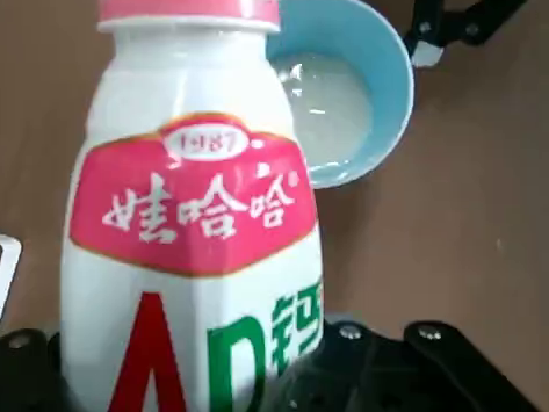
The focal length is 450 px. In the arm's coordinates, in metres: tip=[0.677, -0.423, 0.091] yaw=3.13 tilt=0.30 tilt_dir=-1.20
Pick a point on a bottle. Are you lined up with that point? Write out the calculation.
Bottle: pixel (194, 238)
Going straight down, the gripper lands at: (251, 257)
Gap right in the image ≈ 0.010 m, ignoring height (the point only appears left of the landing spot because of the viewpoint)
Gap up in the image ≈ 0.021 m
Image right, in the arm's axes = (cos(yaw), sin(yaw)) = (cos(3.13), sin(3.13)) = (-1.000, 0.012)
Image up, in the arm's axes = (-sin(yaw), cos(yaw)) = (-0.012, -1.000)
Move = gap right * image right + gap up * image up = 0.010 * (-1.000, 0.012) + 0.021 * (-0.012, -1.000) = (-0.010, -0.021) m
New position = tip + move = (0.677, -0.423) + (-0.010, -0.021) = (0.667, -0.444) m
Distance to move = sqrt((-0.010)^2 + (-0.021)^2) = 0.023 m
Lined up (within 0.02 m)? 0.023 >= 0.02, so no
